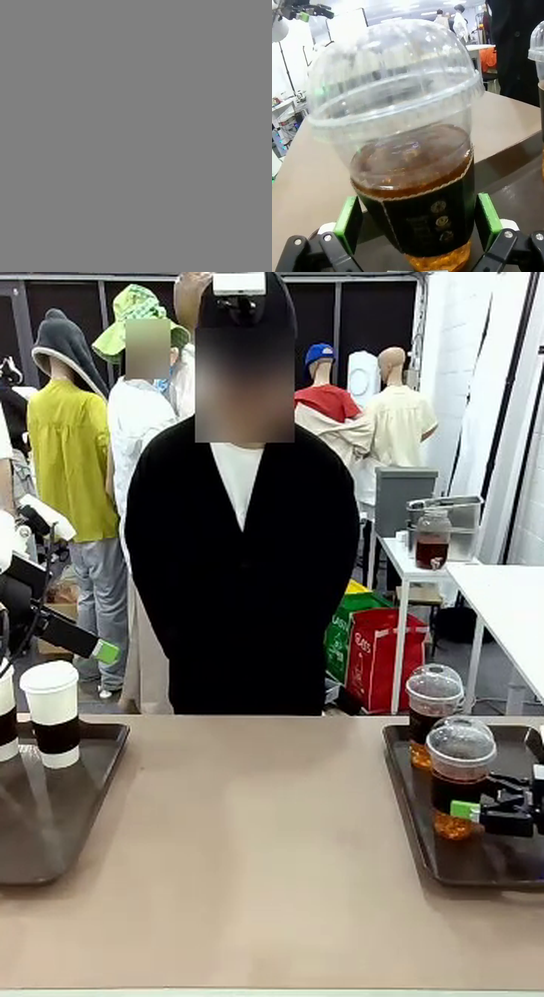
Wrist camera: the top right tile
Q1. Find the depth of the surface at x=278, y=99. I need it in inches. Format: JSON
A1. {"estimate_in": 81.8}

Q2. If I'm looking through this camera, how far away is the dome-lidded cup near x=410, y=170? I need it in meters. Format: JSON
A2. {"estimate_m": 0.080}

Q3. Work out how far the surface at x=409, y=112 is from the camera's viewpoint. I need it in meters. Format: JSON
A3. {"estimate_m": 0.071}

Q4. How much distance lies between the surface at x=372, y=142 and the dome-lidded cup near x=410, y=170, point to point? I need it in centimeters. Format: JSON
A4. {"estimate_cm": 1.8}

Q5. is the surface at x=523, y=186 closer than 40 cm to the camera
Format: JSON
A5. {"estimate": true}

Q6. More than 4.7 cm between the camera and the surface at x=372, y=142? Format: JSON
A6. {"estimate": true}

